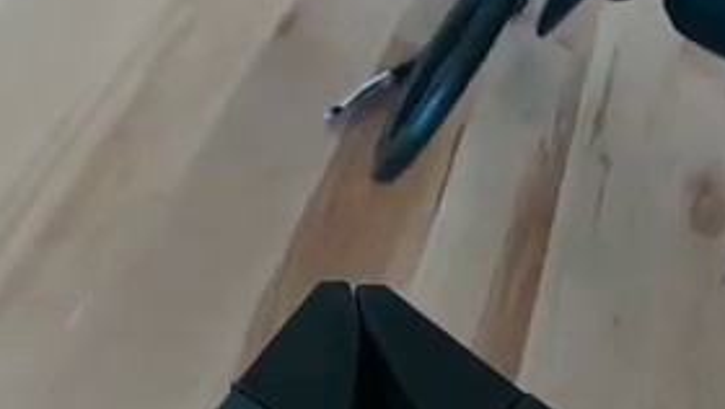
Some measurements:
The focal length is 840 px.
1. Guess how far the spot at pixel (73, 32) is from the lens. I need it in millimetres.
About 297 millimetres.
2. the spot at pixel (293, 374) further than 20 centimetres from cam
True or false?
false
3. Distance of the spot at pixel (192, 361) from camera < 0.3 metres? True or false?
true
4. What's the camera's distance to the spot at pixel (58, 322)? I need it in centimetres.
It's about 23.5 centimetres away.
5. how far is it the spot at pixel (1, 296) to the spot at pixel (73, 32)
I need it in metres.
Roughly 0.110 metres in a straight line.
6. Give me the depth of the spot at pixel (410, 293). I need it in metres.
It's about 0.284 metres away.
